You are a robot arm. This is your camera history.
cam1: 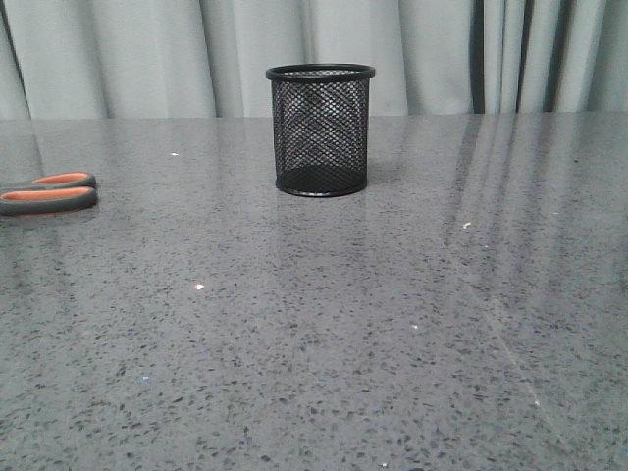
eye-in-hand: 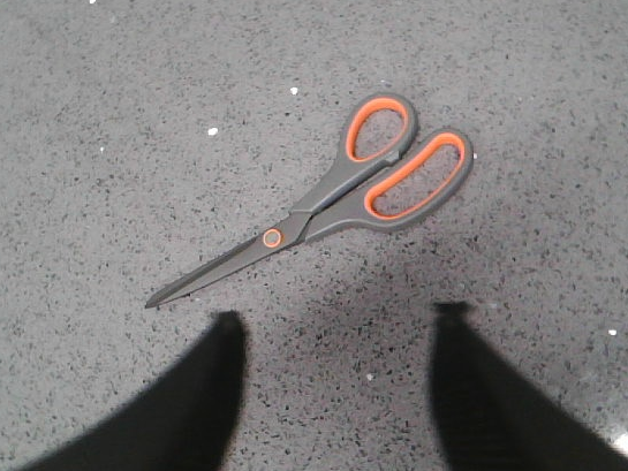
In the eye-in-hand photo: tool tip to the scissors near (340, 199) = 20.9 centimeters
